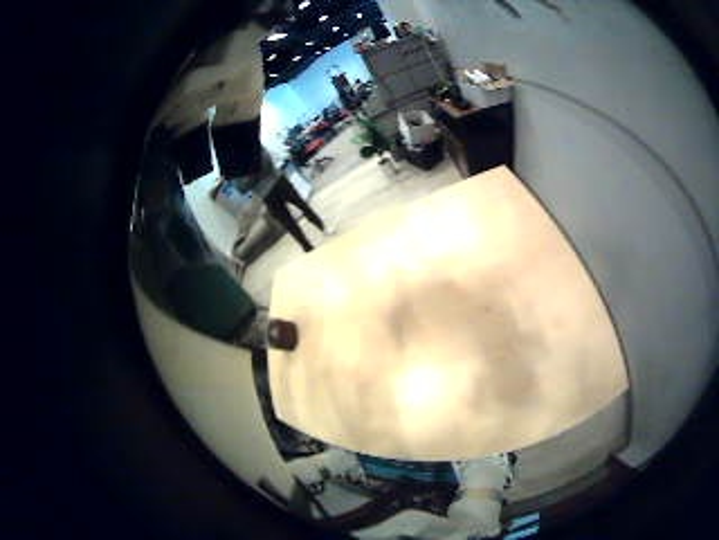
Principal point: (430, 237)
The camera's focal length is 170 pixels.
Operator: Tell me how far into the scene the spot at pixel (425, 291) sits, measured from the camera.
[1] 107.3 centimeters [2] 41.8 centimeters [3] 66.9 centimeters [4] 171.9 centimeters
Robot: 2
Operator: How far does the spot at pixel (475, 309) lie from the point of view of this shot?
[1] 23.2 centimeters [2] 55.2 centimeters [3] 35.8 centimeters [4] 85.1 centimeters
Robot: 3
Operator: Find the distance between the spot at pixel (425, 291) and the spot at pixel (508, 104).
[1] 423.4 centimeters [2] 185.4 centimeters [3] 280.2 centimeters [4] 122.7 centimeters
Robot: 4
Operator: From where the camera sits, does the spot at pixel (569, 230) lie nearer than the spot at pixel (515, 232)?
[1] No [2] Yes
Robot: 1
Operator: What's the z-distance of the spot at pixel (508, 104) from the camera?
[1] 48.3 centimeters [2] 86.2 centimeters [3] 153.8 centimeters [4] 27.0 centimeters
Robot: 2
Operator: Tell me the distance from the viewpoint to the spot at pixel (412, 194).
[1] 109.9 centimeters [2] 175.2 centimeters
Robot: 2
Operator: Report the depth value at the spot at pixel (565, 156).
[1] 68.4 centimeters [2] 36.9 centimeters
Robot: 1
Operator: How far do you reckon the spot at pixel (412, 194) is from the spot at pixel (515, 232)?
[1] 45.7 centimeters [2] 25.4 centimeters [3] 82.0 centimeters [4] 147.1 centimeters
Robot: 4
